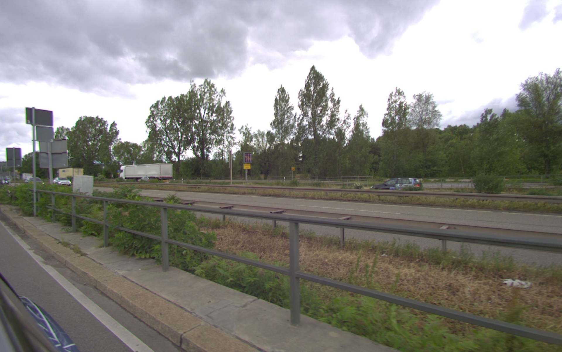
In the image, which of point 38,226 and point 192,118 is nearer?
point 38,226

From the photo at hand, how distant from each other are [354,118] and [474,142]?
1814 centimetres

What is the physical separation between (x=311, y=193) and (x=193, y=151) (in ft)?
173

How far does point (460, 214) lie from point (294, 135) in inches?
1559

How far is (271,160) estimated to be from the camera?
57.7 m

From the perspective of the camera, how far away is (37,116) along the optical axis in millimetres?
11184

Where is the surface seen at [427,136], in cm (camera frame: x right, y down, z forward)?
(2075, -512, 4011)

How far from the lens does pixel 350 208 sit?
15.4 metres

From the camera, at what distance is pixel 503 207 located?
542 inches

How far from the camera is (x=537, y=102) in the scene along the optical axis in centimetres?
3296

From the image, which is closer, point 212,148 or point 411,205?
point 411,205

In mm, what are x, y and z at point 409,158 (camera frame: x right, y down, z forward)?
(21075, -2493, 46407)

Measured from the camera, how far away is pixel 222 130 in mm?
65122

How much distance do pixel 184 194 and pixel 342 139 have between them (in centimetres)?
3143

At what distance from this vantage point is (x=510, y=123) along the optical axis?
36.1 meters

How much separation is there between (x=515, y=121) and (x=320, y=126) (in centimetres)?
2507

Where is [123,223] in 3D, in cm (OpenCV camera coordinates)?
(-551, 170, 1051)

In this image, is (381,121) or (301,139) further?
(301,139)

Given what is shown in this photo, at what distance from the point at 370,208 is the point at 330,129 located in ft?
120

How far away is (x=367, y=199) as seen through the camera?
1772cm

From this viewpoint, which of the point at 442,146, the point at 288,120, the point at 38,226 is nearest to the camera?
the point at 38,226

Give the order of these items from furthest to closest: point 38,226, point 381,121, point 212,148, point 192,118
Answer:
point 212,148
point 192,118
point 381,121
point 38,226

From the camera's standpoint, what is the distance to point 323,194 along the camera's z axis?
2006 centimetres
